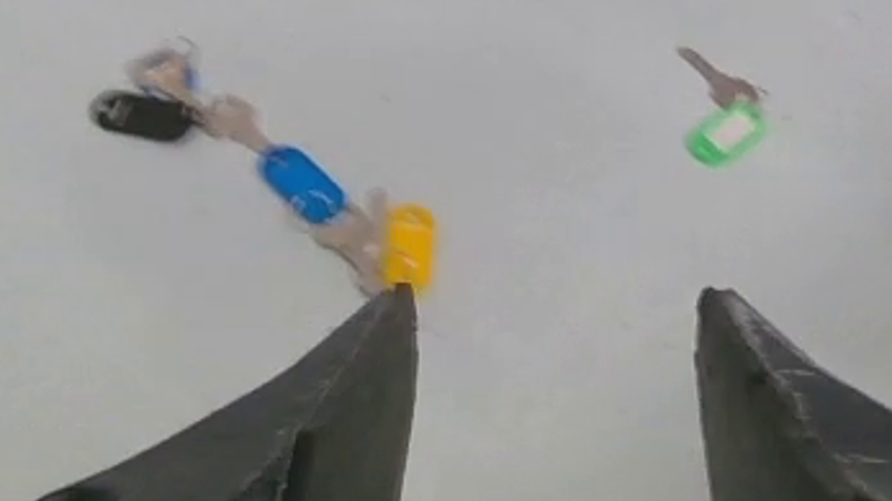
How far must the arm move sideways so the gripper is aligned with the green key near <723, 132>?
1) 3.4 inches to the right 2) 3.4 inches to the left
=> 1
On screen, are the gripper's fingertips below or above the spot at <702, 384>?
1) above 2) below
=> 1
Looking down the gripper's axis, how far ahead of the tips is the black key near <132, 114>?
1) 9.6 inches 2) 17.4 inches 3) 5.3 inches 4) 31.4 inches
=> 1
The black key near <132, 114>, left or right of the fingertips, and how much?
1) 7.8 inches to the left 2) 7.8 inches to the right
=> 1
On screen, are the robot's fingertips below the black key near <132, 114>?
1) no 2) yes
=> 2
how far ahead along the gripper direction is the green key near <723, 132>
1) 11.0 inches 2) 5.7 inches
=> 1
